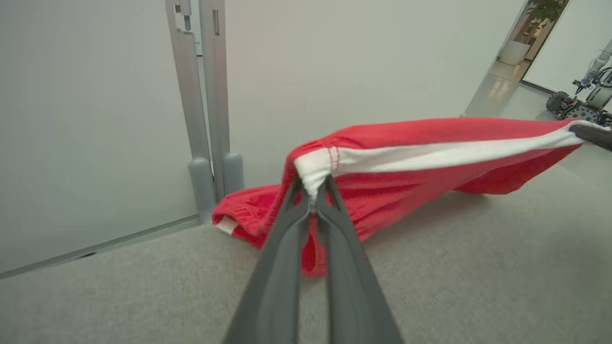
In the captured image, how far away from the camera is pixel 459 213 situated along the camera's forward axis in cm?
27.2

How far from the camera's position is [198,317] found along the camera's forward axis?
0.15 metres

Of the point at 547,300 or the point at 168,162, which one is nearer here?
the point at 547,300

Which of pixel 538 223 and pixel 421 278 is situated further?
pixel 538 223

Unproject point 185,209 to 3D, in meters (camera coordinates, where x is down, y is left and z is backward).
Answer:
(0.105, 0.275, -0.526)

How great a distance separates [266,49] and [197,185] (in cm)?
31.3

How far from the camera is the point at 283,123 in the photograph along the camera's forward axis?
0.51m

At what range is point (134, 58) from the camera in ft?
1.09

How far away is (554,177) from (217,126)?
2.130 ft

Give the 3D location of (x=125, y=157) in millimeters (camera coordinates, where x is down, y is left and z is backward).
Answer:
(-11, 322, -407)

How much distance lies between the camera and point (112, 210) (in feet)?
1.46

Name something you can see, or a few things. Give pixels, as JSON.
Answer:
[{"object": "elastic hem", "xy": [244, 214]}, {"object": "garment", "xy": [430, 163]}]

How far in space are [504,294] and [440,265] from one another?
0.05m

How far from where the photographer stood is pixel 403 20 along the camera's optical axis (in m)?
0.49

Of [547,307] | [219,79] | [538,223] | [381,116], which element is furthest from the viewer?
[381,116]

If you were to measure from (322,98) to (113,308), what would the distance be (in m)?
0.47

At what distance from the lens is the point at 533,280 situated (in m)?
0.20

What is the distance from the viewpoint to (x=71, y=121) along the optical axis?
1.092ft
